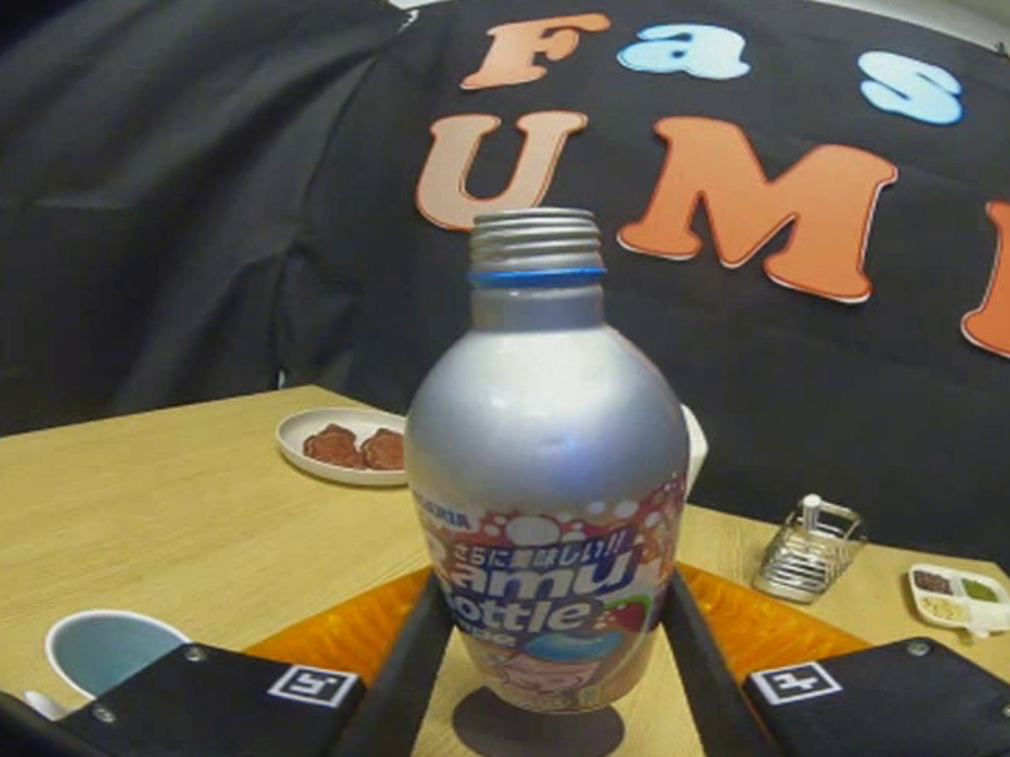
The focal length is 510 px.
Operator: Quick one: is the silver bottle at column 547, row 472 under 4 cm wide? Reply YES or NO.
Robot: NO.
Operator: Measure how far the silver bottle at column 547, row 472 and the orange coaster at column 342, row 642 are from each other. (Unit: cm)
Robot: Approx. 6.8 cm.
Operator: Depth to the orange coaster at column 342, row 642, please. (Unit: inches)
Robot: Approx. 3.9 in.
